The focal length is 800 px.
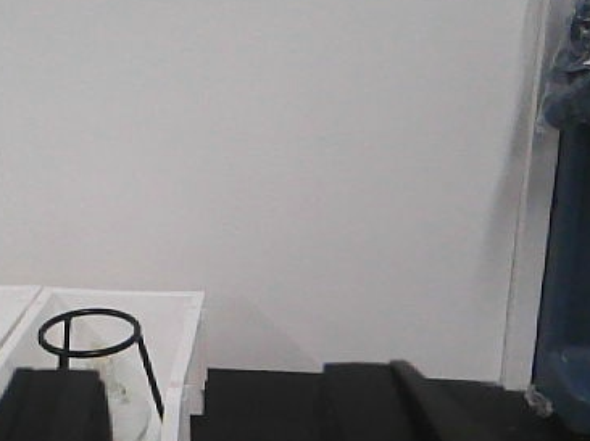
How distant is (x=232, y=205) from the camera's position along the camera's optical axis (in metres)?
0.771

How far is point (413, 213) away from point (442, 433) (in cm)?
68.7

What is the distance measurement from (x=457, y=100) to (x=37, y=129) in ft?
1.283

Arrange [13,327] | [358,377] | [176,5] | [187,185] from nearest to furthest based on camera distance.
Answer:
[358,377] < [13,327] < [176,5] < [187,185]

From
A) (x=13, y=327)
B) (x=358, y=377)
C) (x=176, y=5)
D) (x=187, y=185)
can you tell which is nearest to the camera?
(x=358, y=377)

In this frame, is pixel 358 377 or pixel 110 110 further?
pixel 110 110

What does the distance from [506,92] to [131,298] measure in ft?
1.266

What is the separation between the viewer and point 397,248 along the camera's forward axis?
0.782 m

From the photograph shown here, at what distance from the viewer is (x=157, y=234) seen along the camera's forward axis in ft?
2.564

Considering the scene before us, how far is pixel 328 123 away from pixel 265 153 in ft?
0.213

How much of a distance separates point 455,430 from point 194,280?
71.6cm

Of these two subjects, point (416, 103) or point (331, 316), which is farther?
point (331, 316)

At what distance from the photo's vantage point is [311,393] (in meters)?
0.782

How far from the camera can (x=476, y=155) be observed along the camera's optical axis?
752 mm

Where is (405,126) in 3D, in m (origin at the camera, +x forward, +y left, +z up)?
(0.745, -0.100, 0.085)

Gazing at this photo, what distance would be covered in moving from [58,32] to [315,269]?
0.332 metres

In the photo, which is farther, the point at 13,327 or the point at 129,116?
the point at 129,116

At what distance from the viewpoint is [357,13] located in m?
0.714

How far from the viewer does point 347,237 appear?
780mm

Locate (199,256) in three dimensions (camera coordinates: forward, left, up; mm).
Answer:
(789, 95, -37)

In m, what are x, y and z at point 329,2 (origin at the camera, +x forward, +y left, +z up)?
(0.710, -0.030, 0.192)

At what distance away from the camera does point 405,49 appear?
723 millimetres

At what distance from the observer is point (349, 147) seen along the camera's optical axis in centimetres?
75.2
